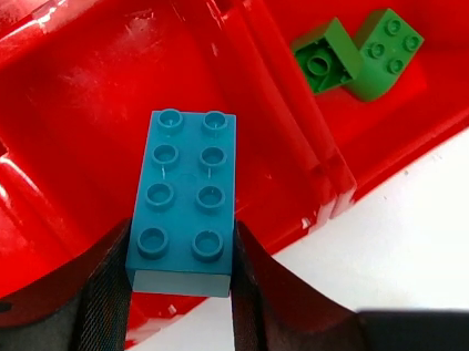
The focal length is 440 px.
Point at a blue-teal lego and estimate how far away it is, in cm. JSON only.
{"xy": [180, 255], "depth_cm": 12.4}
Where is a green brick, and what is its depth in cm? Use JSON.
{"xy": [386, 42], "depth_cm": 25.4}
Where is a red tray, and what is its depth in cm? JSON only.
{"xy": [19, 37], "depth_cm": 16.7}
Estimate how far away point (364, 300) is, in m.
0.321
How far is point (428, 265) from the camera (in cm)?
32.3
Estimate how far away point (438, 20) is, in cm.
24.3
